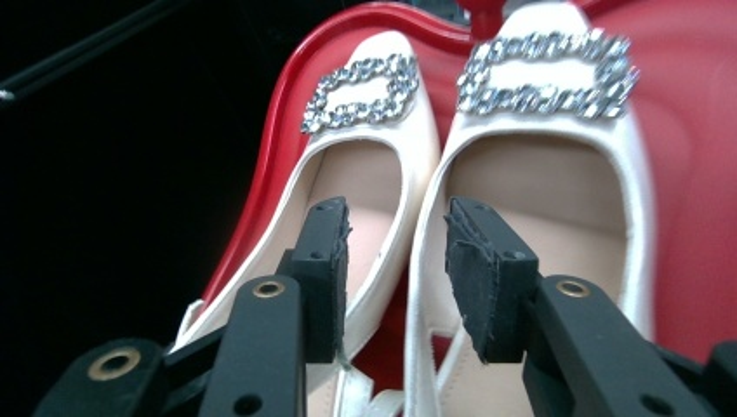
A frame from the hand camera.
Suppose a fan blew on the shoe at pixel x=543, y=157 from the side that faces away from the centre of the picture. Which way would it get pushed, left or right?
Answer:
left
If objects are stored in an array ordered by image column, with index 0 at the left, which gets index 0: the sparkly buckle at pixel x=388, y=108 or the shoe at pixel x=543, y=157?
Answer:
the sparkly buckle
